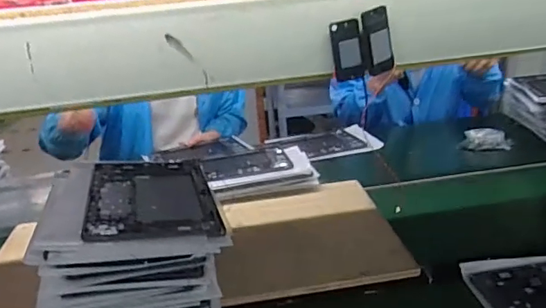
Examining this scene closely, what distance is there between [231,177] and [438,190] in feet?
1.470

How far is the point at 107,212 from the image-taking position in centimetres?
65.3

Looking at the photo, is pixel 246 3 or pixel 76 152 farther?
pixel 76 152

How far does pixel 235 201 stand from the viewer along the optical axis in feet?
3.119

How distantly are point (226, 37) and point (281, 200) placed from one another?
0.696 meters

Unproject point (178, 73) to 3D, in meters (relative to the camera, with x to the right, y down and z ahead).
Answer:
(-0.057, -0.048, 0.295)

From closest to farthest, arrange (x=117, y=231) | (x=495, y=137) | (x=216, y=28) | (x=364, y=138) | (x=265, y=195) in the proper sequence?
(x=216, y=28), (x=117, y=231), (x=265, y=195), (x=495, y=137), (x=364, y=138)

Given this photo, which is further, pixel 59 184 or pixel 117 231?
pixel 59 184

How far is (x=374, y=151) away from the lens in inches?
48.67

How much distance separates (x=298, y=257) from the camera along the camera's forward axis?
0.807 meters

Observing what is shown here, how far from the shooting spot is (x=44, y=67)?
0.283 metres

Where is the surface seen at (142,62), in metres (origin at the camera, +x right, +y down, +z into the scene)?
(-0.077, -0.054, 0.291)

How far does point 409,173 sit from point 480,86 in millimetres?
319

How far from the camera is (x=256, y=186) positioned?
3.326 ft

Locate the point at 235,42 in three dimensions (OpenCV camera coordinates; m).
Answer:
(-0.023, -0.067, 0.297)

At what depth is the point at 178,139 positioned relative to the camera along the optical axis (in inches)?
60.13

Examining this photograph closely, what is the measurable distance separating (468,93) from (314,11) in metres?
1.275

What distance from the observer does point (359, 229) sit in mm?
841

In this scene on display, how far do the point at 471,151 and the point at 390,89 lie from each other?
36.1 cm

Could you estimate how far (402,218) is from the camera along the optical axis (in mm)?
955

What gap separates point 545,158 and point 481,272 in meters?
0.491

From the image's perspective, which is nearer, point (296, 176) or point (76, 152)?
point (296, 176)

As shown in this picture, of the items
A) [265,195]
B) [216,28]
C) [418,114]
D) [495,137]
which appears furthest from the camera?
[418,114]
